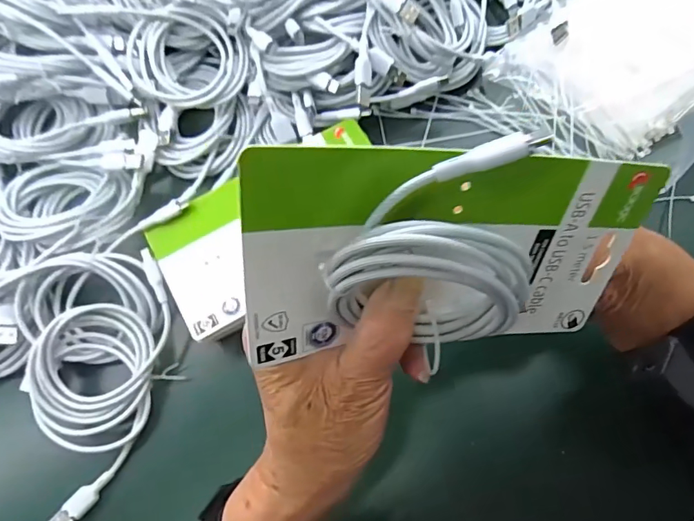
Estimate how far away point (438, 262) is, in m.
0.173
